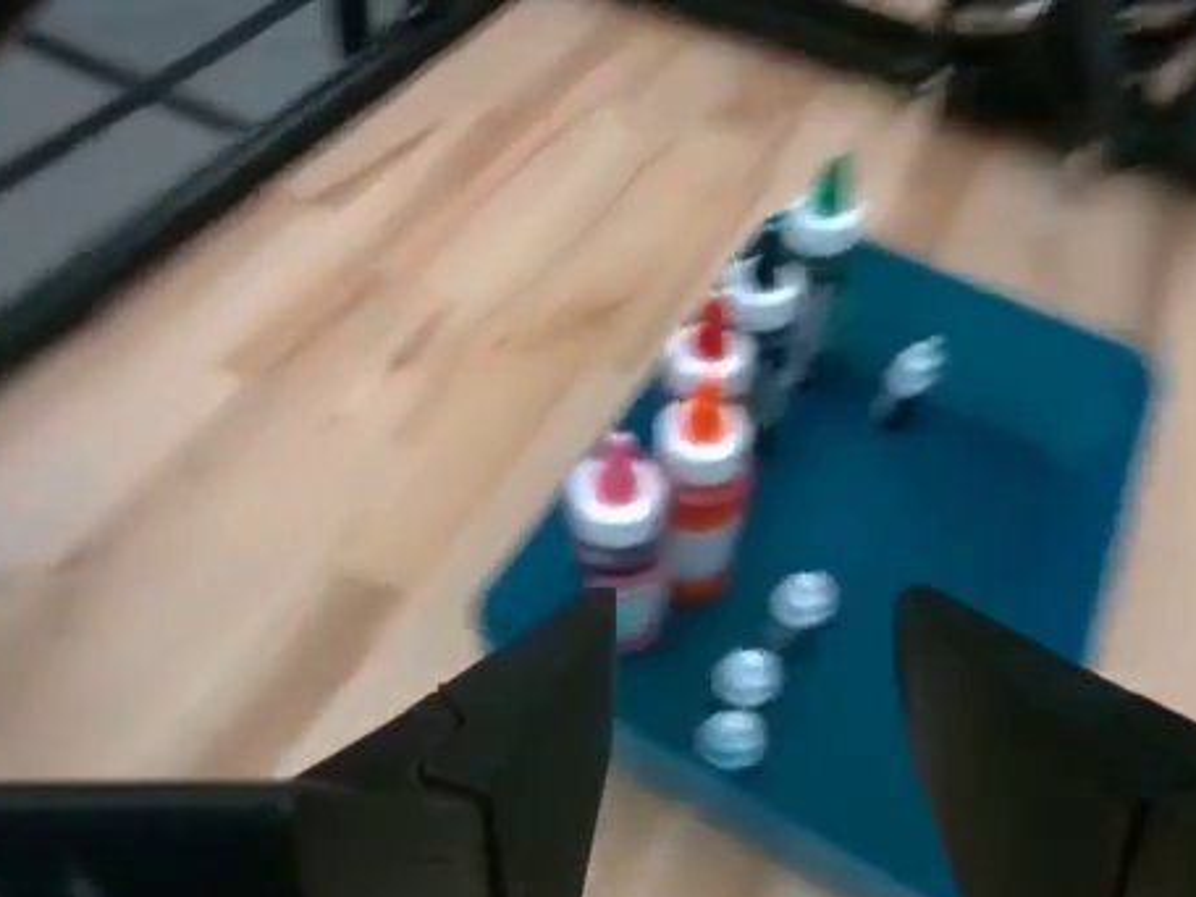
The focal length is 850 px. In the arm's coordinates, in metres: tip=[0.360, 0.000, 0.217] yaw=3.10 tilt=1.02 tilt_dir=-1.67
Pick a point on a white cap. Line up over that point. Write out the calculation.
White cap: pixel (803, 594)
Where the gripper would land: below the image
Offset right in the image: about 0.050 m
Offset up in the image: about 0.112 m
Image right, in the arm's axes = (cos(yaw), sin(yaw)) = (cos(3.10), sin(3.10)) = (-0.999, 0.042)
Image up, in the arm's axes = (-sin(yaw), cos(yaw)) = (-0.042, -0.999)
Move = offset right * image right + offset up * image up = 0.050 * (-0.999, 0.042) + 0.112 * (-0.042, -0.999) = (-0.055, -0.110) m
New position = tip + move = (0.360, 0.000) + (-0.055, -0.110) = (0.305, -0.110) m
Distance to move = sqrt((-0.055)^2 + (-0.110)^2) = 0.123 m
Already lined up (within 0.02 m)? 0.123 >= 0.02, so no
